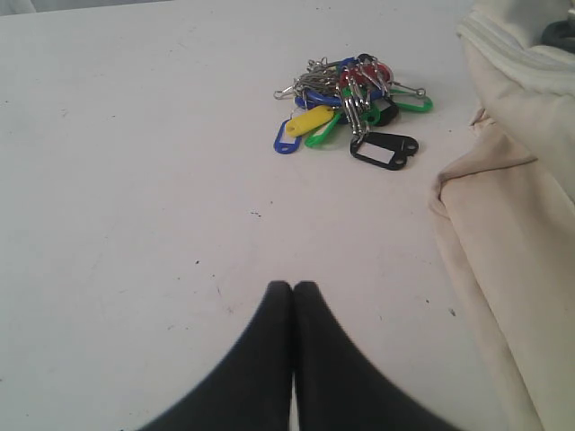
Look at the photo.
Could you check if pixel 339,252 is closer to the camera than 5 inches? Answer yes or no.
No.

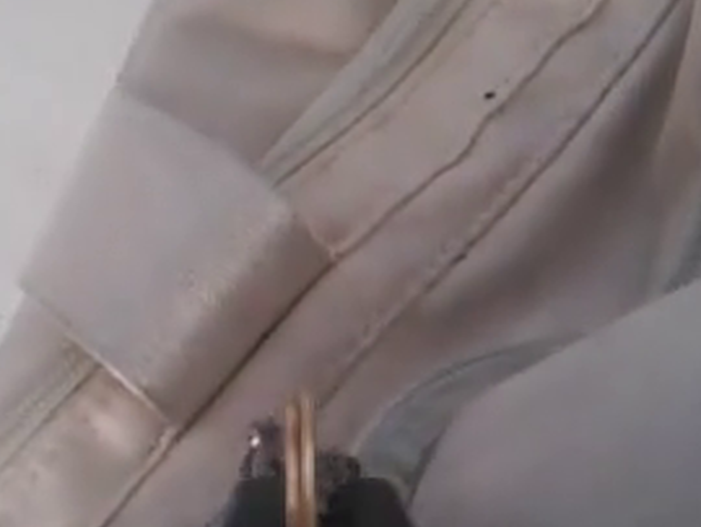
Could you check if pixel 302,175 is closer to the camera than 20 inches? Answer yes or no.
Yes.

